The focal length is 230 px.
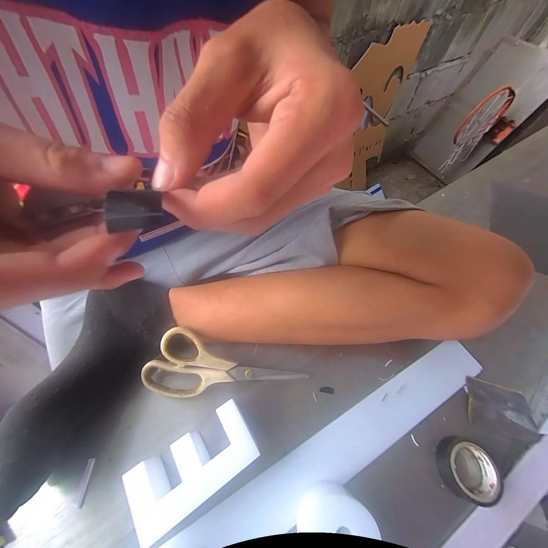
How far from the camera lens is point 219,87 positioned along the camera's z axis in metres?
0.086

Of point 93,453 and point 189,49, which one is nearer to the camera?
point 189,49

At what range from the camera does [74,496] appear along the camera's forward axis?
226mm

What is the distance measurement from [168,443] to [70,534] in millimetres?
101

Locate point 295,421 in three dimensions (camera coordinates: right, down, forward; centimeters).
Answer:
(2.4, 16.8, 26.6)

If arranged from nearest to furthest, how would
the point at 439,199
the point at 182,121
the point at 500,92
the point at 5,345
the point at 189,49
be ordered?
1. the point at 182,121
2. the point at 189,49
3. the point at 439,199
4. the point at 5,345
5. the point at 500,92

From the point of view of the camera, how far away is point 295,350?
30.9 cm

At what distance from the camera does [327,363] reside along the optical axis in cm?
30.2

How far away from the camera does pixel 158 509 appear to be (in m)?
0.197

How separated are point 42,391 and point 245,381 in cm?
19.2

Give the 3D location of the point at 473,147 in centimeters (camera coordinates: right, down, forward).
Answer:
(134.1, -84.9, 156.9)

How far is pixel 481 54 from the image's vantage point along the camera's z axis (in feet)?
5.362

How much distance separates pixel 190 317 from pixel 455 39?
206.3 centimetres

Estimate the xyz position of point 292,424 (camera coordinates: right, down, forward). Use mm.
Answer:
(21, 170, 264)

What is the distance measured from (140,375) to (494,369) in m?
0.437

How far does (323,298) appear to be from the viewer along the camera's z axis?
0.811ft

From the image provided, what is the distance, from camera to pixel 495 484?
0.767 feet

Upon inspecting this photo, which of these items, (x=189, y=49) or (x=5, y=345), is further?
(x=5, y=345)

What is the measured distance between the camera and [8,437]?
19.2 cm

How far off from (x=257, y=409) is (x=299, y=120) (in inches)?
11.08

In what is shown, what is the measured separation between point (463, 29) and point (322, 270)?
1.980m

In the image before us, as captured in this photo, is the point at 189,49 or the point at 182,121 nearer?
the point at 182,121

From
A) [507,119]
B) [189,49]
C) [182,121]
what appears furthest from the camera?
[507,119]
